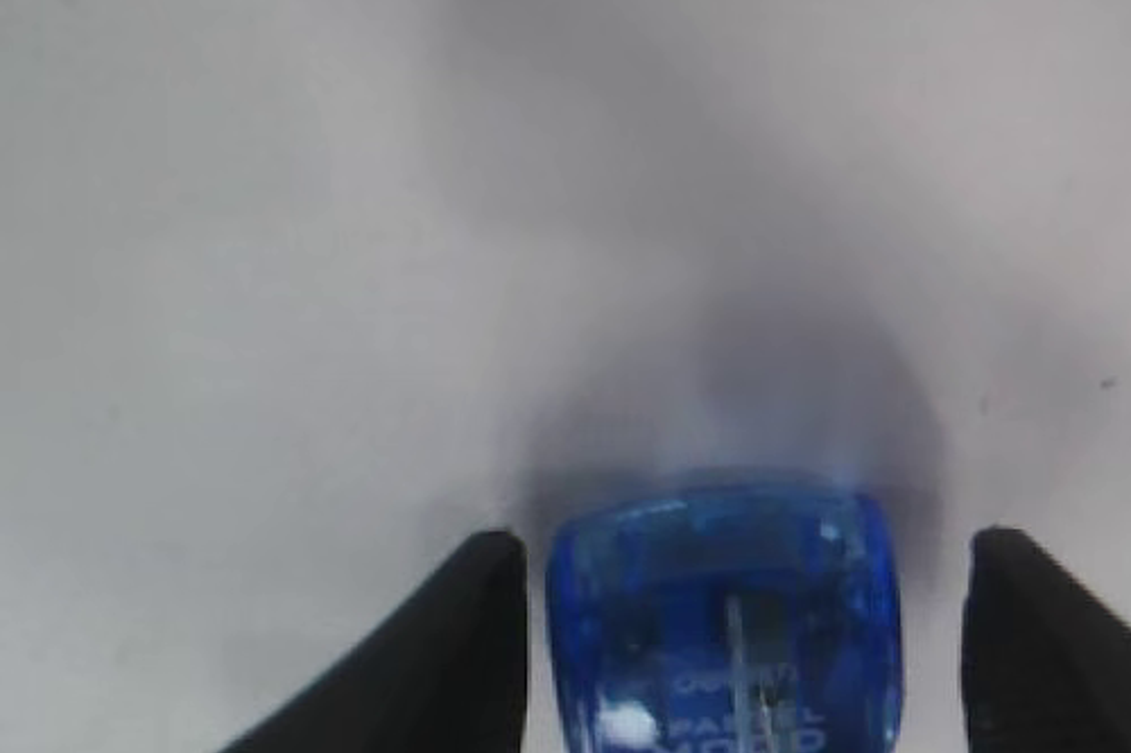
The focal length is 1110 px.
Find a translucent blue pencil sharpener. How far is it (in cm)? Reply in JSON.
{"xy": [720, 616], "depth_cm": 10.9}
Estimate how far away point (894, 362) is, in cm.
12.0
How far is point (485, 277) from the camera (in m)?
0.114
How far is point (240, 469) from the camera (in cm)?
12.0
